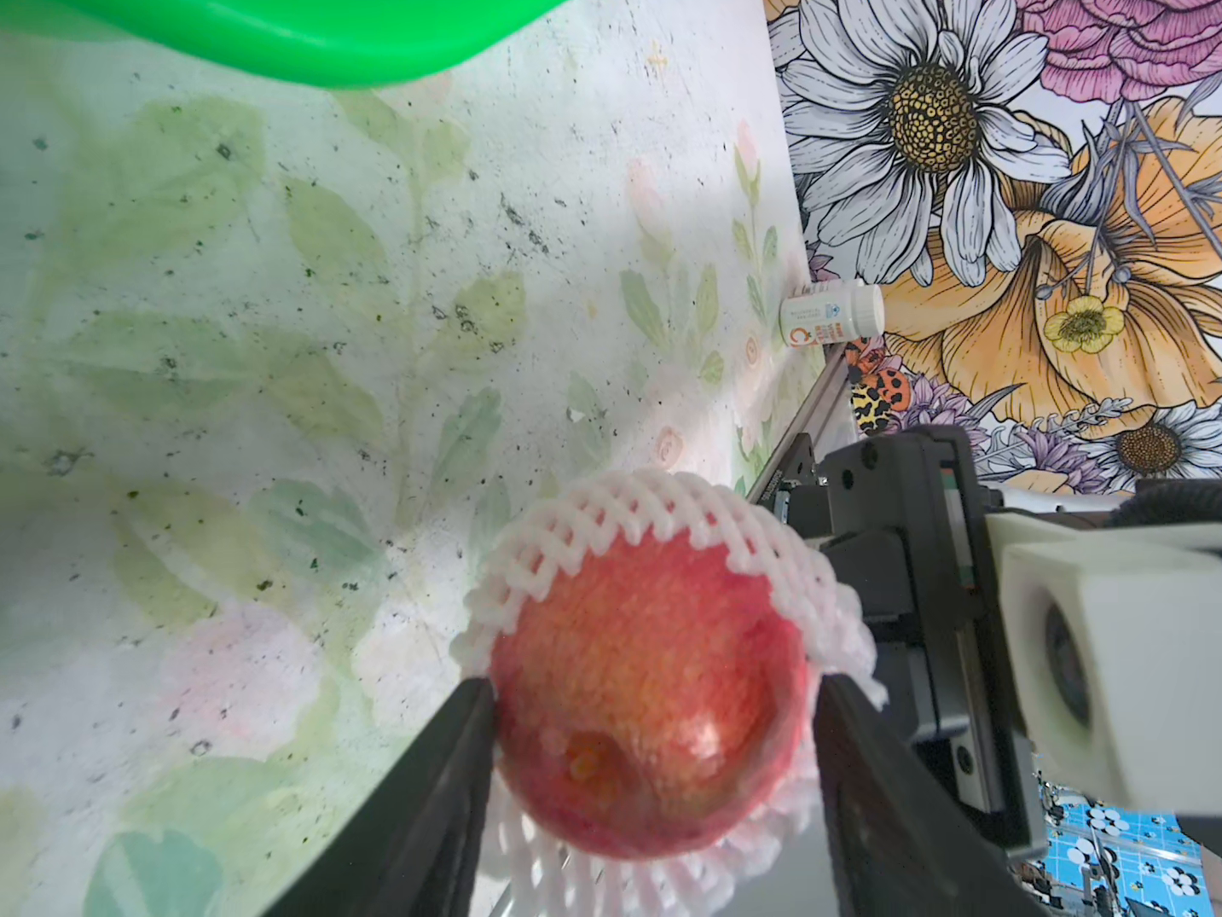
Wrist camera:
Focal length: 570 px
Drawing a vertical line through the smooth red apple, how many of the small white bottle seen at (836, 310) and the smooth red apple lie strictly to its left in the picture: none or one?
Answer:
none
Were the small white bottle seen at (836, 310) and the smooth red apple swapped, would the camera then see the small white bottle seen at (836, 310) to the right or left of the smooth red apple?
Answer:
left
If the photo is rotated 90 degrees clockwise, which ends up farther left: the smooth red apple or the small white bottle seen at (836, 310)?
Answer:
the smooth red apple
In 'the smooth red apple is ___ the camera than the small white bottle seen at (836, 310)', which phrase, closer to or farther from, would make the sentence right?
Answer:
closer to
If the photo is trimmed a little at a time from the top, which of the small white bottle seen at (836, 310) or the smooth red apple gets cut off first?
Answer:
the small white bottle
